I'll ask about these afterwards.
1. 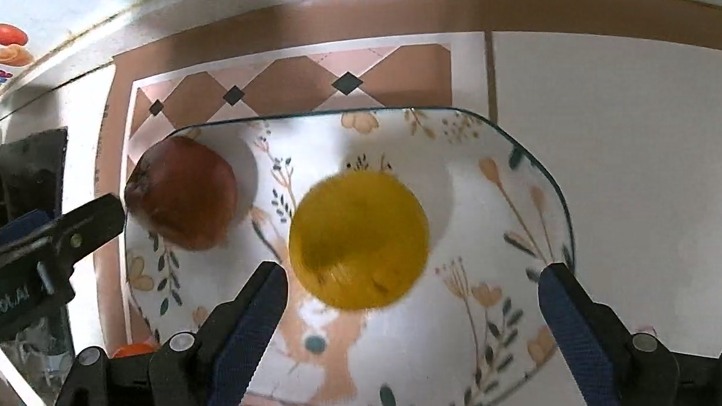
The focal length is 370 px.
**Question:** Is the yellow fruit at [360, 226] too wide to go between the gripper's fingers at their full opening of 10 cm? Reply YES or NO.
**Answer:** NO

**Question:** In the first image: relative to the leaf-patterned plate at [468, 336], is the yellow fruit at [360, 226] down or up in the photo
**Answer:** up

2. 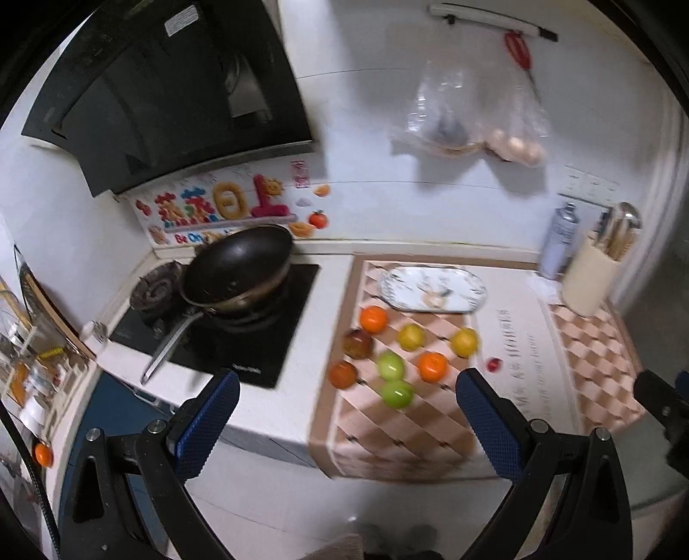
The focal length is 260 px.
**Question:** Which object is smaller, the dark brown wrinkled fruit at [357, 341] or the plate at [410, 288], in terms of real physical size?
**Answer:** the dark brown wrinkled fruit

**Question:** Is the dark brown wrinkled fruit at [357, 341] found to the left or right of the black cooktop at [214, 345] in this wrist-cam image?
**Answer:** right

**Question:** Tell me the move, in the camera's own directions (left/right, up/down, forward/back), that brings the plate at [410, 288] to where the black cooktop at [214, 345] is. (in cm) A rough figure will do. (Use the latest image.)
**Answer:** left 50 cm / down 14 cm / back 8 cm

